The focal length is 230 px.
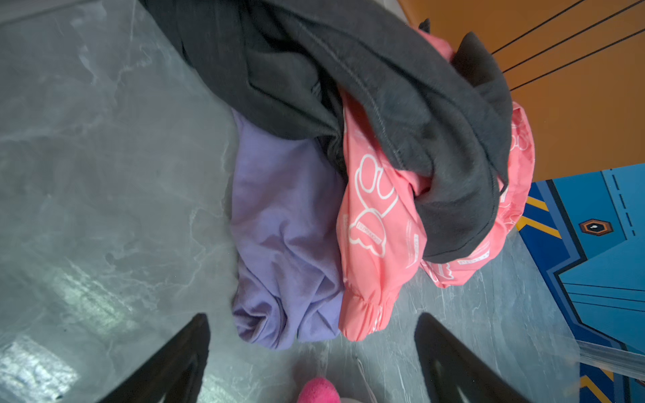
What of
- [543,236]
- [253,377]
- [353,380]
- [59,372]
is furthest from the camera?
[543,236]

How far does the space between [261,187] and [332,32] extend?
0.372 feet

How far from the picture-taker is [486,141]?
0.17 m

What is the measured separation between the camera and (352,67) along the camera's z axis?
0.433 feet

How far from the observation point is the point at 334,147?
6.99 inches

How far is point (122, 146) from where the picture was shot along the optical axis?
6.29 inches

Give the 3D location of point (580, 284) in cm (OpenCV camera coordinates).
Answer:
(65.9, 19.7, 59.9)

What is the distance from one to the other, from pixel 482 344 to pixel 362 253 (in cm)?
39.4

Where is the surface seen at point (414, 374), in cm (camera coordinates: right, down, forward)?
(11.6, 20.6, 29.4)

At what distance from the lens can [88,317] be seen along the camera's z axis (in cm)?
14.0

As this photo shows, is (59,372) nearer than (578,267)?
Yes

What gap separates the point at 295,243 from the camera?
0.18 m

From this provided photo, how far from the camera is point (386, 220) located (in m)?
0.16

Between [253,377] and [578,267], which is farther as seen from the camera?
[578,267]

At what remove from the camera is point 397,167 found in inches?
6.18

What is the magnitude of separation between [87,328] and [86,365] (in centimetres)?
2.0

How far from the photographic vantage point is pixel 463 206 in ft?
0.58

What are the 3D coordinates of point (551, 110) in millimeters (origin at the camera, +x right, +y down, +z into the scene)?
(411, -153, 415)

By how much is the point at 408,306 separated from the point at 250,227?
24.3cm

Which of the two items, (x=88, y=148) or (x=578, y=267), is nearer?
(x=88, y=148)

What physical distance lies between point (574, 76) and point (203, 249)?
0.58 m

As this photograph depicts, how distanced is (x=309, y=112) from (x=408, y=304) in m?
0.27

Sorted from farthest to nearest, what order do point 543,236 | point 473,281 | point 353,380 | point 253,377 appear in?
point 543,236 > point 473,281 > point 353,380 > point 253,377
